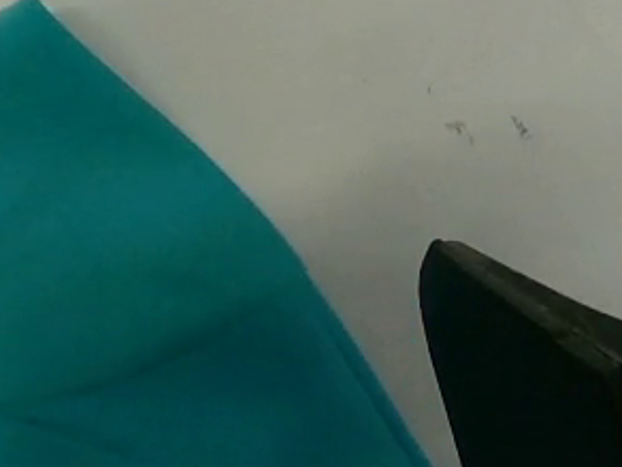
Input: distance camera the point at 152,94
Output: 21.2cm
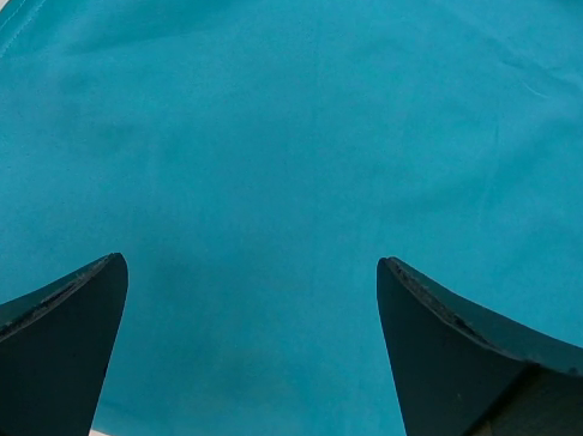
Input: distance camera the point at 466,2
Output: 30.8cm
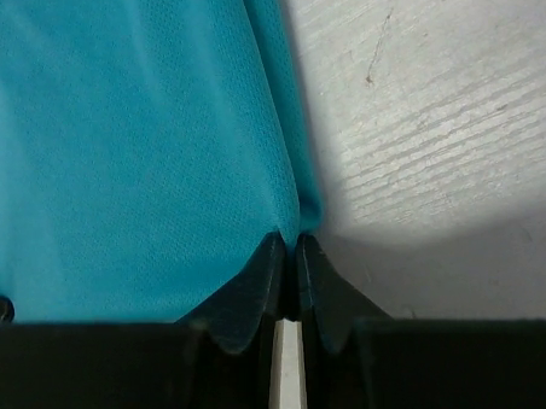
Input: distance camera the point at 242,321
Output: 8.1cm
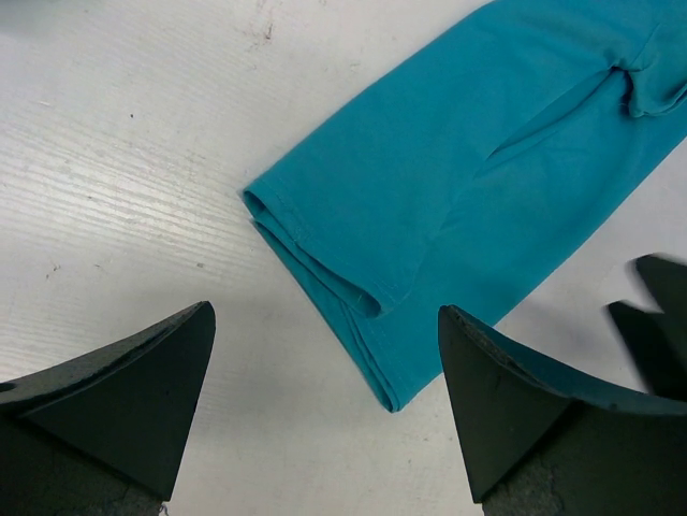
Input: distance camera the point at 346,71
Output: 27.9cm
